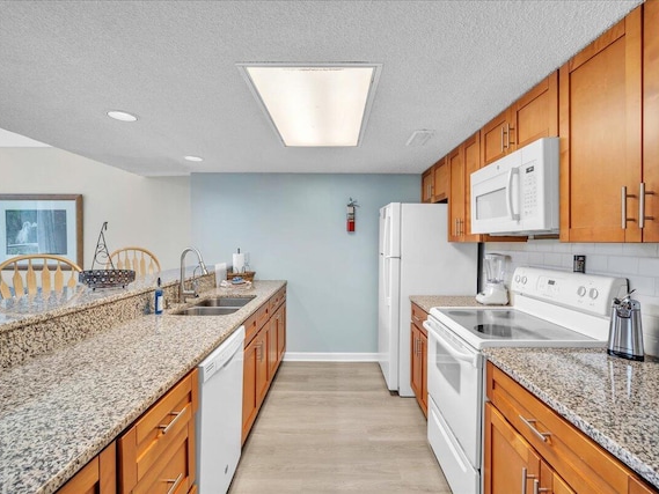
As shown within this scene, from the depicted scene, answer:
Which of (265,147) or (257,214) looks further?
(257,214)

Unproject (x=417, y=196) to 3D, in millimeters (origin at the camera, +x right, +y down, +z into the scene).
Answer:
(997, -577, 3801)

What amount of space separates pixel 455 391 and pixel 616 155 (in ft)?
4.08

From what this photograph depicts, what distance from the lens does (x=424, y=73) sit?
58.9 inches

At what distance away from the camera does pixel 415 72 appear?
149 centimetres

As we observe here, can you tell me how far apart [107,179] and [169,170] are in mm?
1267

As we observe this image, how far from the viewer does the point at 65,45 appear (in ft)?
4.34

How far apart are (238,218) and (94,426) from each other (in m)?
3.17

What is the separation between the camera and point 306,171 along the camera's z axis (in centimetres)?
371

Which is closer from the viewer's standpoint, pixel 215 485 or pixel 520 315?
pixel 215 485

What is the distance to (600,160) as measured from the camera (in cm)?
126

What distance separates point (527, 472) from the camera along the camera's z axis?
1114mm

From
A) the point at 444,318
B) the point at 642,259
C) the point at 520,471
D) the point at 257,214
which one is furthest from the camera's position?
the point at 257,214

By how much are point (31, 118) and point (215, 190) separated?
1831mm

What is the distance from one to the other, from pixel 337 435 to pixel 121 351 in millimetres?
1586

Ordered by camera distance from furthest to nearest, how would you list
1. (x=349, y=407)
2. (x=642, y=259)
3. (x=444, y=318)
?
1. (x=349, y=407)
2. (x=444, y=318)
3. (x=642, y=259)

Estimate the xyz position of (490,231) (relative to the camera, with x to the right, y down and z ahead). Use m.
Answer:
(0.93, -0.09, 1.93)

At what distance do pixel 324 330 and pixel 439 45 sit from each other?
10.2ft

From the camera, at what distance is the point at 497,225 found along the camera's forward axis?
1.84 metres

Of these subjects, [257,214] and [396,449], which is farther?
[257,214]

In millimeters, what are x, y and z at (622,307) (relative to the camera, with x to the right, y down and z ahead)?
(1116, 229, 1267)

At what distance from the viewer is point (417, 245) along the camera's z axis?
9.53 feet

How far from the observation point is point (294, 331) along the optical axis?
3.84 m
